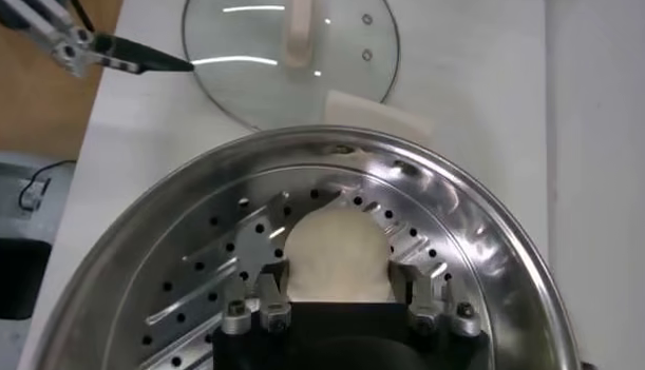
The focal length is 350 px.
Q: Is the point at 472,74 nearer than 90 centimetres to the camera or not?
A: Yep
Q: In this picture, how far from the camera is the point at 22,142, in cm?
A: 106.7
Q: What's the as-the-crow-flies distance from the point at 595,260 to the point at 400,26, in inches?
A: 15.0
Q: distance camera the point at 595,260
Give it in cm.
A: 39.9
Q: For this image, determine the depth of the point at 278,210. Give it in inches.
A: 10.4
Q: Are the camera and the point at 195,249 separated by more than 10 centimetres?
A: Yep
